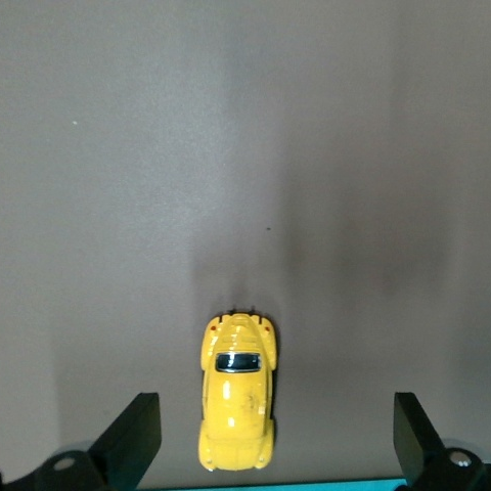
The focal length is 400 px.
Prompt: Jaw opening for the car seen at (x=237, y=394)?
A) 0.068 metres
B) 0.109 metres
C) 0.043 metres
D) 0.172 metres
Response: C

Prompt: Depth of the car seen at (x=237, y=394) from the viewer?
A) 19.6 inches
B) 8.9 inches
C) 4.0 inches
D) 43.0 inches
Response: B

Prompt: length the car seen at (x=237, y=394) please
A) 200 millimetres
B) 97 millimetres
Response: B

